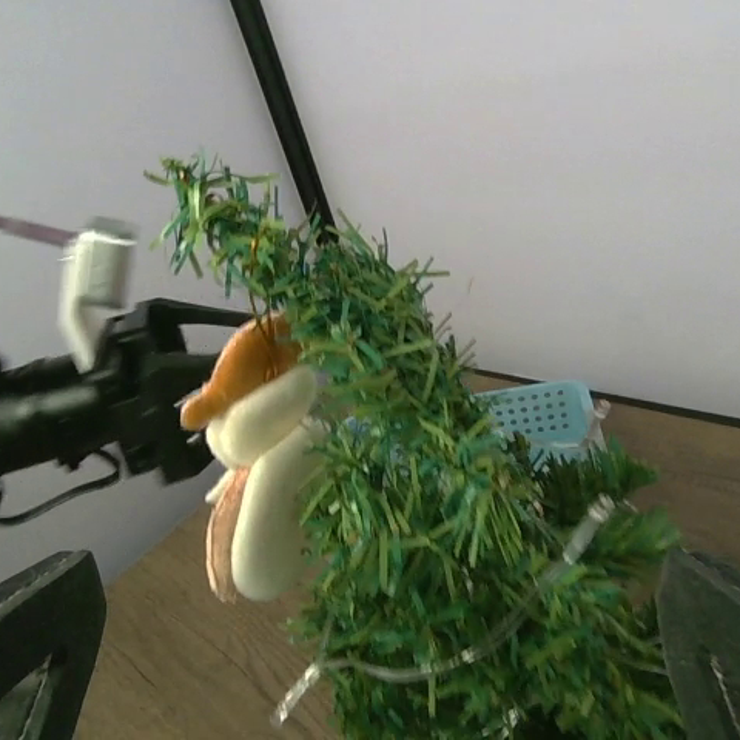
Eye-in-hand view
The approach depth from the fingertips to the tree is about 0.075 m.
The TCP must translate sideways to align with the tree, by 0.019 m right.
